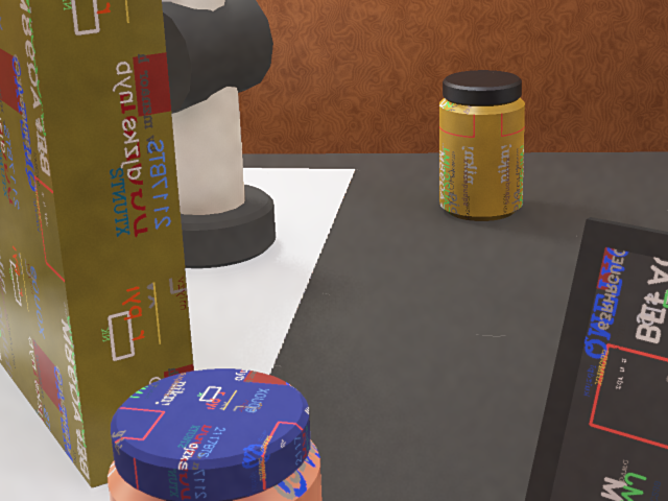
Q: closer one? the surface at (x=75, y=102) / the jar near (x=481, y=145)
Answer in JSON.
A: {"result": "surface at (x=75, y=102)"}
Q: How far is the surface at (x=61, y=336) from the jar near (x=481, y=145), in centimetres? Answer in JSON.
A: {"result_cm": 42.8}
Q: Compute the depth of the surface at (x=551, y=324) in camera coordinates. [centimetres] Answer in JSON.
A: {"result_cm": 76.3}
Q: At what distance from the camera does the surface at (x=141, y=282) appear, in centimetres? Answer in JSON.
A: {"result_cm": 57.9}
